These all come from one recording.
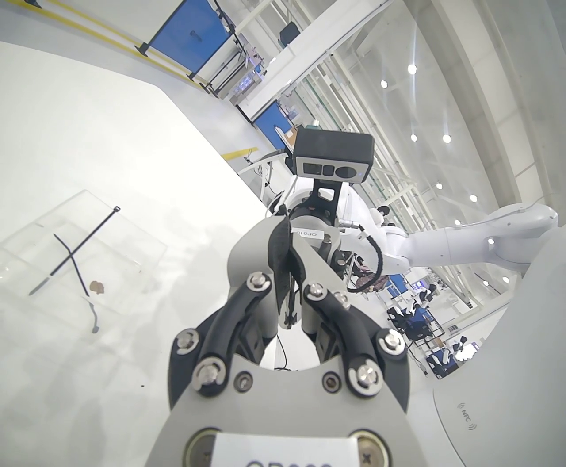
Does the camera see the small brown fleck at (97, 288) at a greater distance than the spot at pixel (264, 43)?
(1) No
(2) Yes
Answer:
1
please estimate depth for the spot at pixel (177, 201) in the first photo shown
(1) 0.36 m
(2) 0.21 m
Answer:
1
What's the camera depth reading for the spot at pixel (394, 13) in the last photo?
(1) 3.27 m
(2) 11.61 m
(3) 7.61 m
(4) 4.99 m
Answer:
1
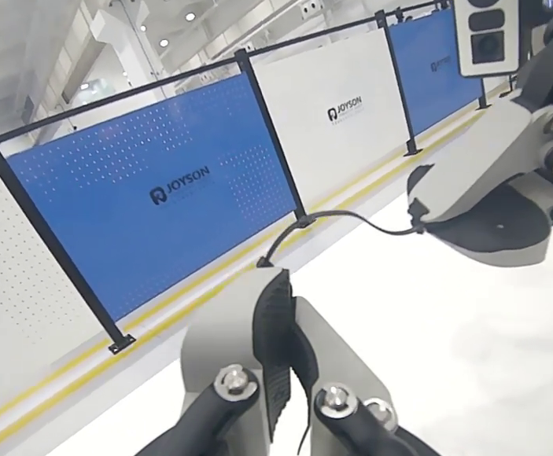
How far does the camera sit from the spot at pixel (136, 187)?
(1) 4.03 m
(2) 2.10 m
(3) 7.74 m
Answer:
2
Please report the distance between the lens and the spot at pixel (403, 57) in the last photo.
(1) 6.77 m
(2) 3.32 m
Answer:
2
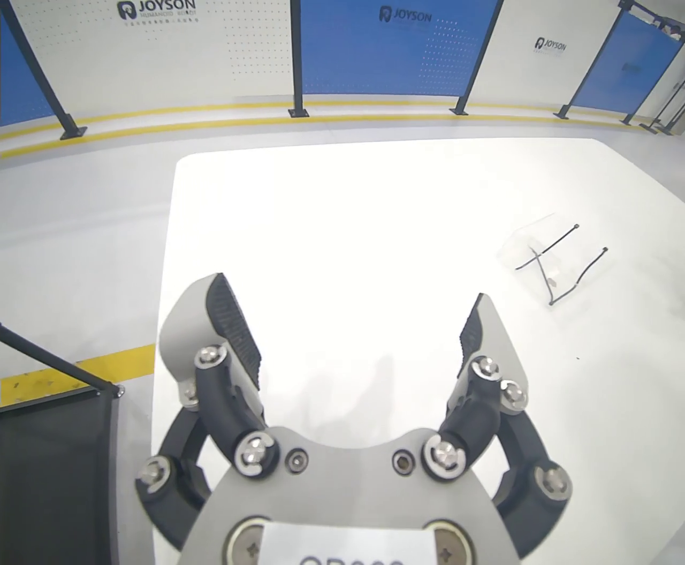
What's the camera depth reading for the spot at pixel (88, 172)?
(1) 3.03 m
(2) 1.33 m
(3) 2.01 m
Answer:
2
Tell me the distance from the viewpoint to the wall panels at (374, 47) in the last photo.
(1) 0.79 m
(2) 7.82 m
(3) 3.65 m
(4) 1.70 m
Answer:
4
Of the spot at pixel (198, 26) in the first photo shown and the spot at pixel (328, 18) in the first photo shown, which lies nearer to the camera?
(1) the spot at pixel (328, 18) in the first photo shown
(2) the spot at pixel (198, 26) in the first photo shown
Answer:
2
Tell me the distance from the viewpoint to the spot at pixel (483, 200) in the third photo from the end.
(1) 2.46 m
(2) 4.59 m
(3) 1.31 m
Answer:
2
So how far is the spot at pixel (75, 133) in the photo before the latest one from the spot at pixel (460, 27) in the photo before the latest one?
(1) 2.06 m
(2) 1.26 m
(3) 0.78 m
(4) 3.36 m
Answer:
1
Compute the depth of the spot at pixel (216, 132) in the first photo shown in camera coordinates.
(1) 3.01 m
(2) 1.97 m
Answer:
1
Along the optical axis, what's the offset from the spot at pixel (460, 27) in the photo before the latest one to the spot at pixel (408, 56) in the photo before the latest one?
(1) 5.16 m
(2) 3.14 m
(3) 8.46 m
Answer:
2
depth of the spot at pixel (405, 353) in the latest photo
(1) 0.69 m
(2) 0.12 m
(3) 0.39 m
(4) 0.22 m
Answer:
4
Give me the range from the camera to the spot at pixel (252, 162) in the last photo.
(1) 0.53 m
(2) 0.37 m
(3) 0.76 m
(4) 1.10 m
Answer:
2
